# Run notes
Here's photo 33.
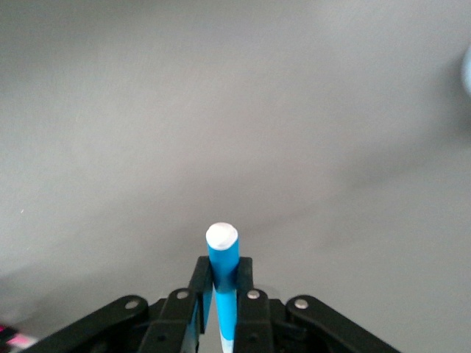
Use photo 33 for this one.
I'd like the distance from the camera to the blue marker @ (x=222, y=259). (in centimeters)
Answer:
13.5 cm
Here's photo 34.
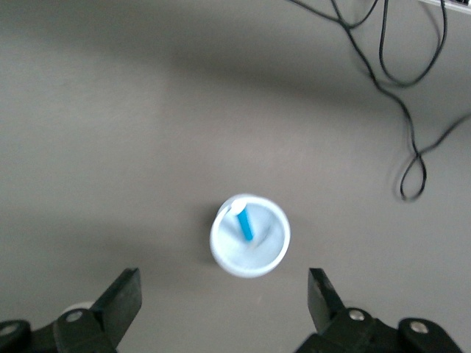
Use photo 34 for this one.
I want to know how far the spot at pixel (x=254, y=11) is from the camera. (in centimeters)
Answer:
41.7 cm
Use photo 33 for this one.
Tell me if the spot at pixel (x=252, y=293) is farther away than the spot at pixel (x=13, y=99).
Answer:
No
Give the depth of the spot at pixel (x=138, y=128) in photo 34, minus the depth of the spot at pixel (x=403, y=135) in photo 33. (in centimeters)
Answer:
11.1 cm
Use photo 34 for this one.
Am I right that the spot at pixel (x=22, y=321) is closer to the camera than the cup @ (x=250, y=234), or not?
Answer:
Yes
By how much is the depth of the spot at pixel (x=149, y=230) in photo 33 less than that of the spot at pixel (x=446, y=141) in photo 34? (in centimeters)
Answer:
8.2 cm
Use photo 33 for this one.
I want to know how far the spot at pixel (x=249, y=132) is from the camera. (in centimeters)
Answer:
31.1 cm
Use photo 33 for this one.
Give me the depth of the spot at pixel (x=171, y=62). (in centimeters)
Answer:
29.7 cm
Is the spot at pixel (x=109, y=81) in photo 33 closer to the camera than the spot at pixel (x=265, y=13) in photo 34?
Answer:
Yes
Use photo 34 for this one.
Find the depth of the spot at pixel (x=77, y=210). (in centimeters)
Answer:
40.1 cm
